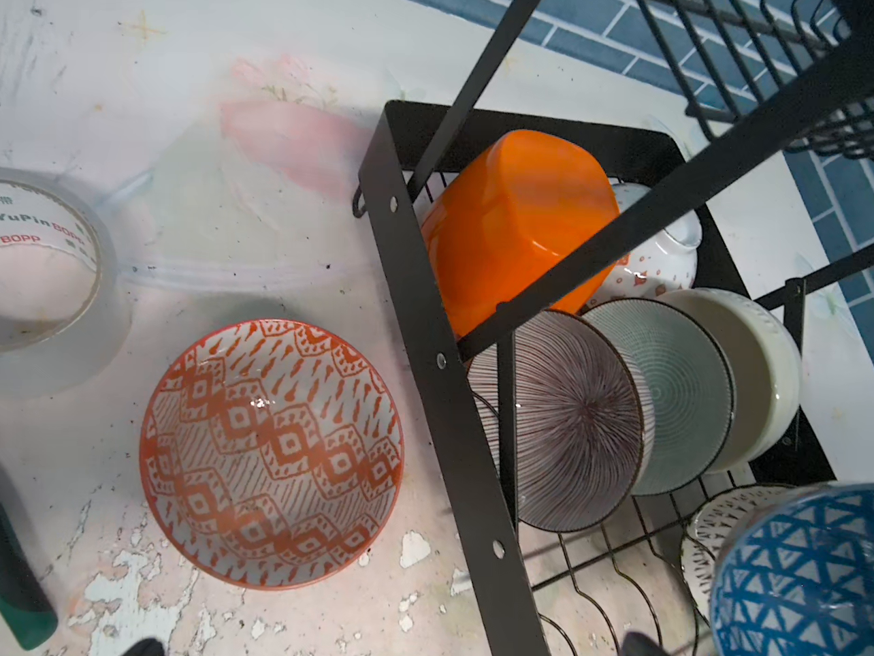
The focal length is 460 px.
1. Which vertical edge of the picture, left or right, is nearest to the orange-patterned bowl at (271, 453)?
left
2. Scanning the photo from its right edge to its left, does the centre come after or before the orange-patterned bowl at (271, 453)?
before
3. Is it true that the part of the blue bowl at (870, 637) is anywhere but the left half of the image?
yes
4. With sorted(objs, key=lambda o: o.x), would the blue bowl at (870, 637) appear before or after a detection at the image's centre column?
after
